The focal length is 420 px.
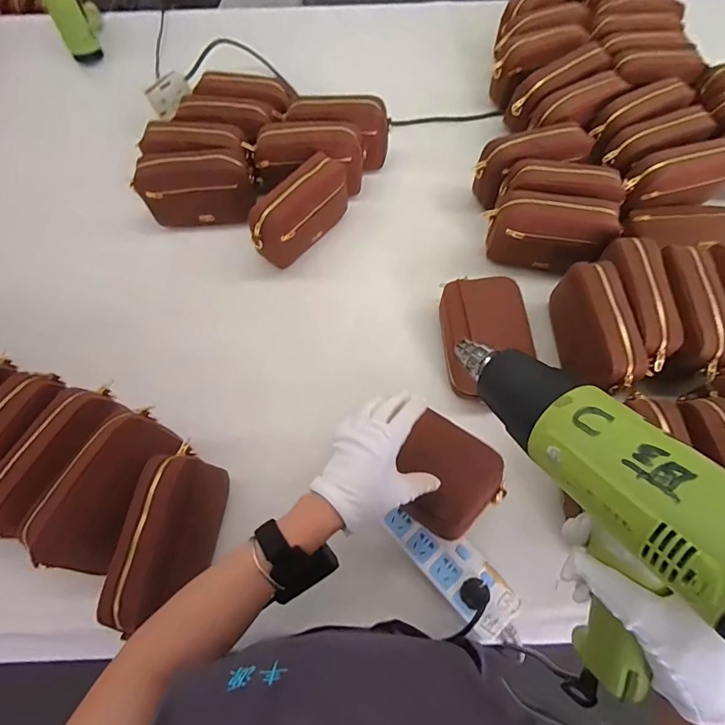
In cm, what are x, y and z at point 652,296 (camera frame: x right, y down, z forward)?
(40.4, -9.2, 58.4)

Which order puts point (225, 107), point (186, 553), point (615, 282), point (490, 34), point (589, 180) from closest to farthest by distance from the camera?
point (186, 553) < point (615, 282) < point (589, 180) < point (225, 107) < point (490, 34)

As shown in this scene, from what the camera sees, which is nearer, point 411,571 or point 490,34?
point 411,571

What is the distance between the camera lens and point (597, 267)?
60.2cm

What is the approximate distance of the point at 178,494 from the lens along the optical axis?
19.43 inches

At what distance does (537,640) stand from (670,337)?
43.4 centimetres

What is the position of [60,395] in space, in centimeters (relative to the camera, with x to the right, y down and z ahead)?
(-39.2, 4.2, 54.1)

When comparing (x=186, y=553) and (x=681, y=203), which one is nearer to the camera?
(x=186, y=553)

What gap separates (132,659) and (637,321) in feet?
2.193

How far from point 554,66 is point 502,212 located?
1.157 ft

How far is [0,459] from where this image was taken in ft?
1.644

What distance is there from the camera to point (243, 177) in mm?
732

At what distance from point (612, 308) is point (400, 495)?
15.25 inches

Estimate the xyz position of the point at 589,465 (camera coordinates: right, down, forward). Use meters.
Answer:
(0.139, 0.063, 0.257)

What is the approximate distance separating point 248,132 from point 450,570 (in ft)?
2.533

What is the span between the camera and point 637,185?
697 millimetres

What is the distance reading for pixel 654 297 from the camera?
583 mm

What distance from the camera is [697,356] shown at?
22.09 inches

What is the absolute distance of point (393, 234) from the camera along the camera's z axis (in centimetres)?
75.4

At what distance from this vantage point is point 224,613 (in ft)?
1.198

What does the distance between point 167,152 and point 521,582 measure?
0.884 meters

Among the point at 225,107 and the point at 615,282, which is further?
the point at 225,107

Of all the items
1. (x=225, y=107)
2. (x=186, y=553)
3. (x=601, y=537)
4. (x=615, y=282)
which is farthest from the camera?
(x=225, y=107)
